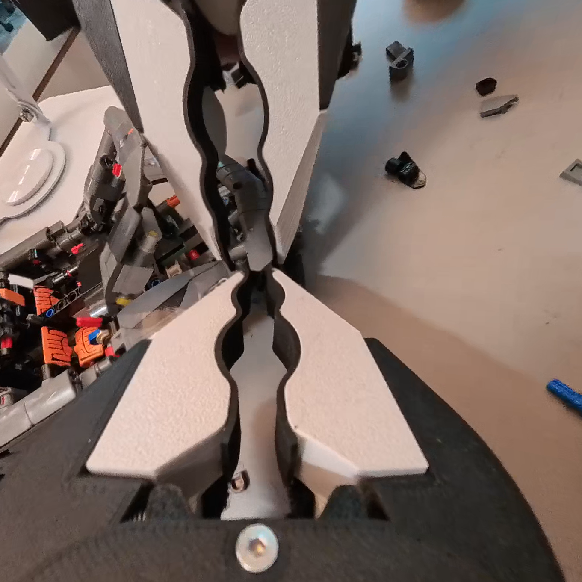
Query: Estimate, in the real 3D scene, the distance from pixel (162,507) to pixel (349,221). Give it in centimeters. A rough figure will do. Don't use digits.
Result: sixteen centimetres
Query: What is the depth value of pixel (27,314)? Give it in centimeters. A rough figure will do. Don't use digits.
Result: eighteen centimetres
Query: How much depth separates pixel (162,507) from pixel (283,484)? Give it in centimeters. A rough figure will do. Don't use digits.
Result: nine centimetres
Query: Along the viewing direction, how far away is pixel (462,177)? Give it in centimeters. A rough figure will do. Don't use digits.
Result: eighteen centimetres
